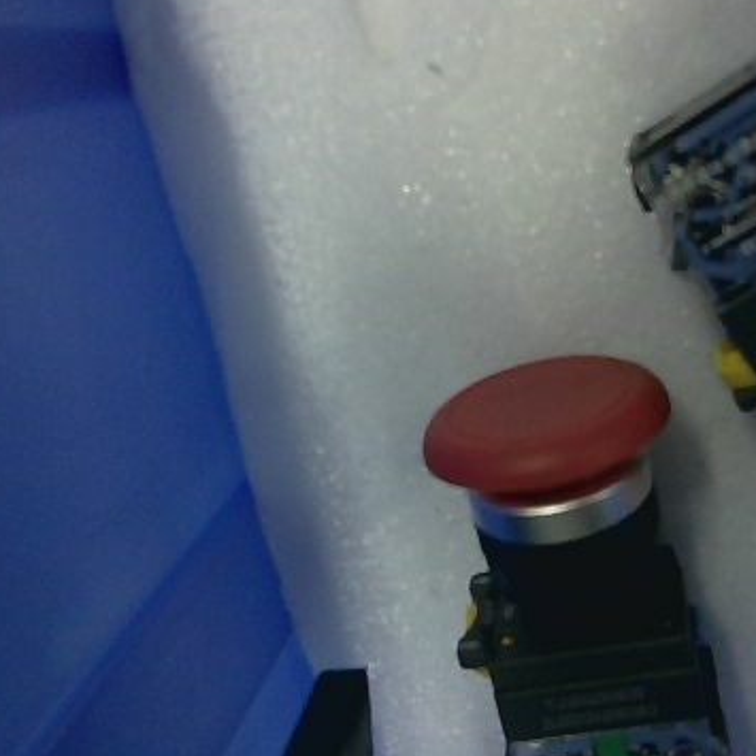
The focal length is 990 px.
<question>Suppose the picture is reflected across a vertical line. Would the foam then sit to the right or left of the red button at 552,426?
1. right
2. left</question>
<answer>1.</answer>
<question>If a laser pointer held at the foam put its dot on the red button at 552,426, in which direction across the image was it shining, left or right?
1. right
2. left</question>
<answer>1.</answer>
